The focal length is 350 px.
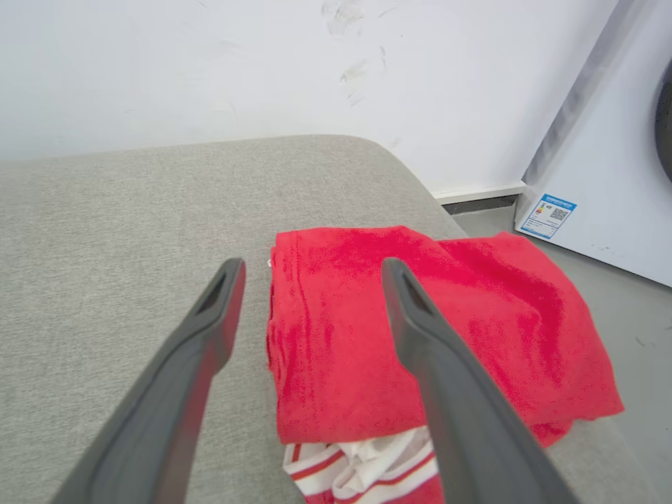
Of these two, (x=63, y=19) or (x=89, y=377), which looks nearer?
(x=89, y=377)

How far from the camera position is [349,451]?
0.551ft

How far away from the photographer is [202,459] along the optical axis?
0.172m

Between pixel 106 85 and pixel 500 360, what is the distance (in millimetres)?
588

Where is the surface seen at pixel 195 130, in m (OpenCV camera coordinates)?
(-0.235, -0.204, 0.552)

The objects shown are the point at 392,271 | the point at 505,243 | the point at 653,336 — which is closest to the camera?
the point at 392,271

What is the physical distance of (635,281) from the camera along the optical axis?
0.892 metres

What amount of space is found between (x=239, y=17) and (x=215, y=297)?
0.523 m

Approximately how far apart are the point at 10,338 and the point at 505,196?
96.8 centimetres

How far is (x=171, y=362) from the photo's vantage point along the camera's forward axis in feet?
0.222

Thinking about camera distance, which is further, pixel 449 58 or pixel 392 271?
pixel 449 58

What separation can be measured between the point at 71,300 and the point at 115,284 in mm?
29

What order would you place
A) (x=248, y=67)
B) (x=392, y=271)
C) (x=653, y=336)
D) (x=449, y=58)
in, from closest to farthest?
(x=392, y=271), (x=248, y=67), (x=449, y=58), (x=653, y=336)

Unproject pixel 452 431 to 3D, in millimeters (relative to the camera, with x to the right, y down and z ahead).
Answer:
(21, 33, 64)

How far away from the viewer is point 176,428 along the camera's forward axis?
0.059 metres

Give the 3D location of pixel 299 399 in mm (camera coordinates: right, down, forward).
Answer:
(-18, 73, 169)

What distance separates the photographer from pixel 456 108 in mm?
685

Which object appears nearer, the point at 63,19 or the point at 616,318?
the point at 63,19

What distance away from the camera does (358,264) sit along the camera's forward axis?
9.34 inches

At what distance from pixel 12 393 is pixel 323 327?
0.592ft

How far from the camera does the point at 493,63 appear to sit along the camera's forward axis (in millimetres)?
641

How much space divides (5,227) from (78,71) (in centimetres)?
30.8

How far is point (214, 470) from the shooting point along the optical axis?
0.171 m
